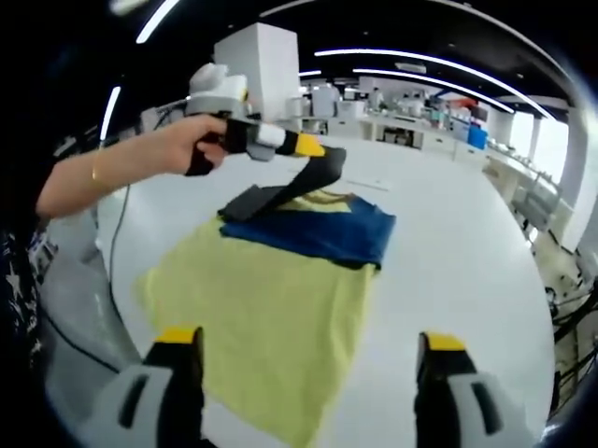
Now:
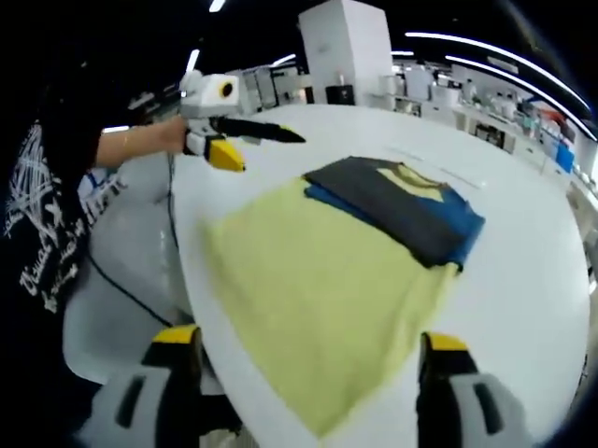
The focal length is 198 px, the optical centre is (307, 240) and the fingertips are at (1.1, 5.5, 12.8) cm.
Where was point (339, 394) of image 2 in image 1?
[301, 406]
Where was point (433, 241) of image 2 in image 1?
[346, 249]
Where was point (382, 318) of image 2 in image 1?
[315, 329]
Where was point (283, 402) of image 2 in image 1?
[254, 427]
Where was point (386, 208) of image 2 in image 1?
[297, 231]
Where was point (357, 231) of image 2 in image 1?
[275, 259]
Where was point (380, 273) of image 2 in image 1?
[303, 290]
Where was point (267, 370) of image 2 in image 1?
[228, 400]
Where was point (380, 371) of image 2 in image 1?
[330, 376]
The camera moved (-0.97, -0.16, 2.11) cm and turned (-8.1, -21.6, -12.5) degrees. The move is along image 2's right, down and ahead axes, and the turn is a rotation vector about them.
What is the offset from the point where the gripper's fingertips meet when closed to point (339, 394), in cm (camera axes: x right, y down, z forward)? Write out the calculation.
Same point in image 1: (301, 406)
Lens distortion: too large to triangulate
Estimated depth ≈ 13.6 cm
Right of the camera ≈ 2.9 cm
Down from the camera ≈ 14.0 cm
From the fingertips = (right, down, depth) - fingertips = (2.9, 14.0, 13.6) - (1.1, 5.5, 12.8) = (1.8, 8.5, 0.8) cm
Would the fingertips close on that exact spot? no
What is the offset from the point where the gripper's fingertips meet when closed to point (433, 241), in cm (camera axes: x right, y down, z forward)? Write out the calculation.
Same point in image 1: (346, 249)
Lens distortion: too large to triangulate
Estimated depth ≈ 23.2 cm
Right of the camera ≈ 17.3 cm
Down from the camera ≈ 0.1 cm
From the fingertips = (right, down, depth) - fingertips = (17.3, 0.1, 23.2) - (1.1, 5.5, 12.8) = (16.2, -5.4, 10.4) cm
Would the fingertips close on that exact spot? no
